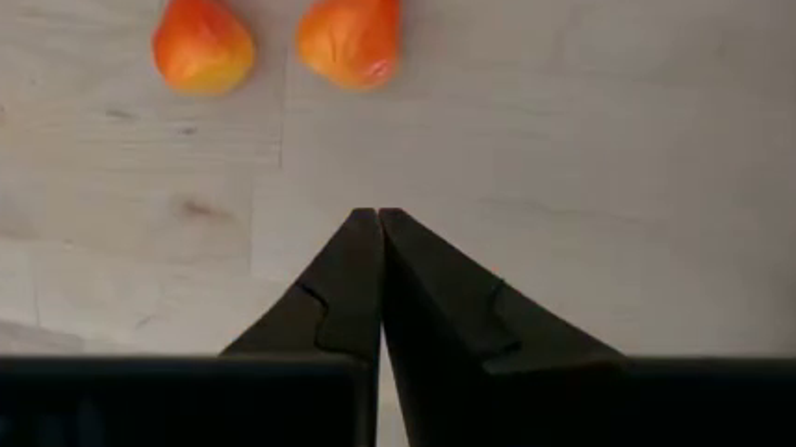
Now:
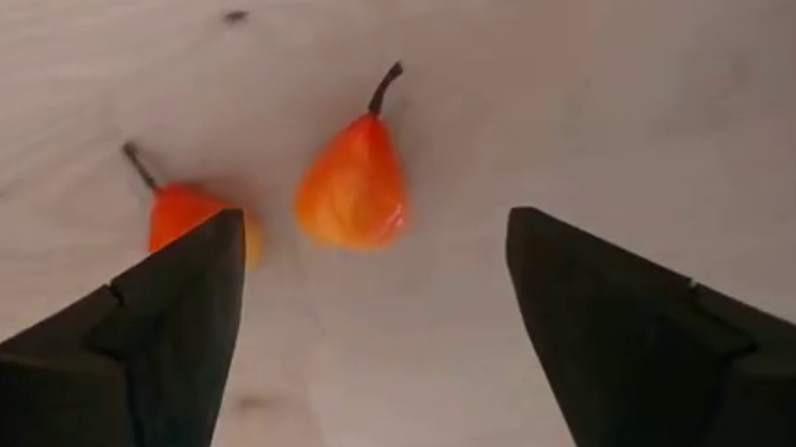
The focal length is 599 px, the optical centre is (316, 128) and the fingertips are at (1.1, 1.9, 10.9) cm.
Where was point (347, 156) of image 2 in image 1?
out of view
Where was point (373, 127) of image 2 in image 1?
out of view
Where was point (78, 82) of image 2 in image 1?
out of view
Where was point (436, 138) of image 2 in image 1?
[439, 16]
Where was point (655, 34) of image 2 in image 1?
out of view
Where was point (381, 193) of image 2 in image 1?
[377, 37]
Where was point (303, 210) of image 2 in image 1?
[302, 35]
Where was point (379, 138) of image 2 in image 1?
out of view
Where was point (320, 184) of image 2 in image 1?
[325, 15]
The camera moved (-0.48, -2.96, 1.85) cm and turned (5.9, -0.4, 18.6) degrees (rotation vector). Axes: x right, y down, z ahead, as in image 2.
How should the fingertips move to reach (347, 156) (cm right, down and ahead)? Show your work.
In image 1: out of view, so can't triangulate
Depth ≈ 16.1 cm
Right of the camera = (x - centre x) × depth / focal length = (347 - 316) × 16.1 / 599 = 0.8 cm
Down from the camera = (y - centre y) × depth / focal length = (156 - 128) × 16.1 / 599 = 0.8 cm
Offset = (right, down, depth) - fingertips = (0.8, 0.8, 16.1) - (1.1, 1.9, 10.9) = (-0.3, -1.1, 5.2) cm
Between the fingers? no
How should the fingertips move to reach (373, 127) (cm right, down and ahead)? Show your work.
In image 1: out of view, so can't triangulate
Depth ≈ 16.3 cm
Right of the camera = (x - centre x) × depth / focal length = (373 - 316) × 16.3 / 599 = 1.6 cm
Down from the camera = (y - centre y) × depth / focal length = (127 - 128) × 16.3 / 599 = 0.0 cm
Offset = (right, down, depth) - fingertips = (1.6, 0.0, 16.3) - (1.1, 1.9, 10.9) = (0.5, -1.9, 5.4) cm
Between the fingers? no
